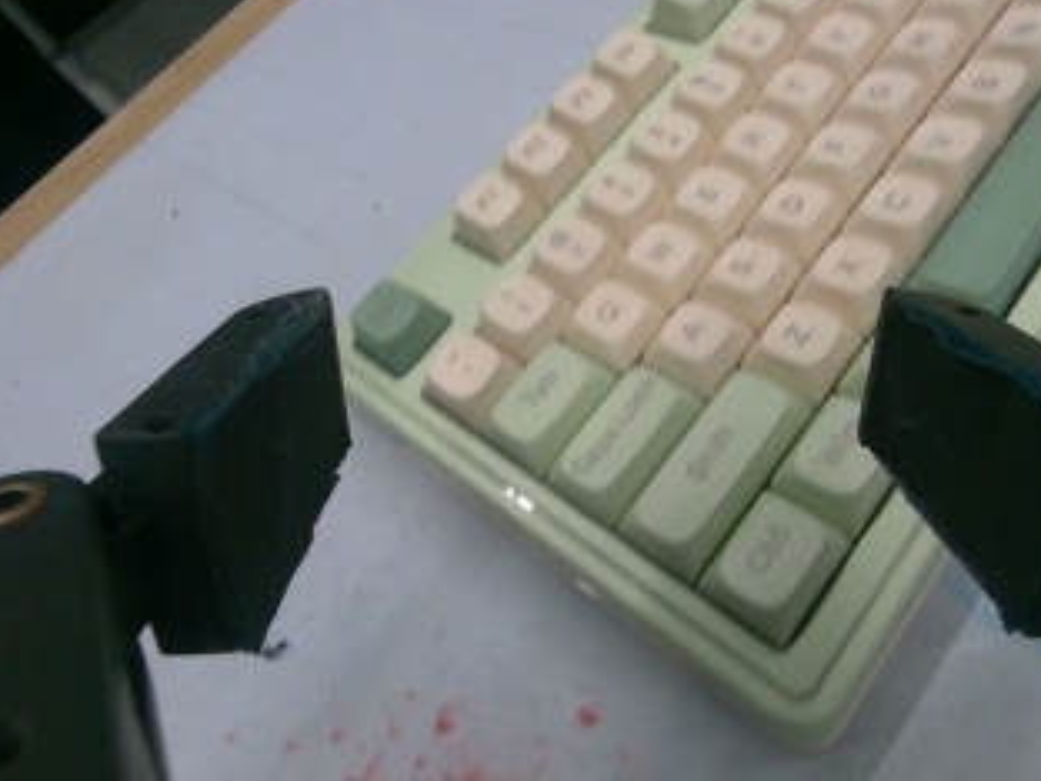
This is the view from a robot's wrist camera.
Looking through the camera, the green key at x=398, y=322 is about 6.7 inches away.
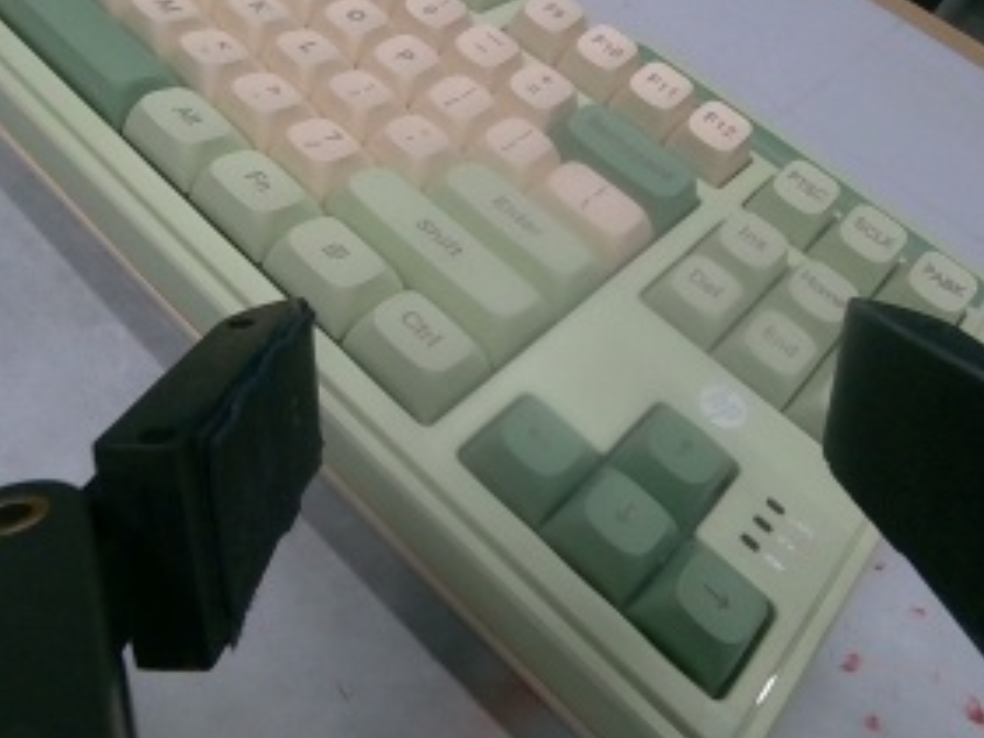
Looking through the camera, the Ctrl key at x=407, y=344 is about 5.4 inches away.
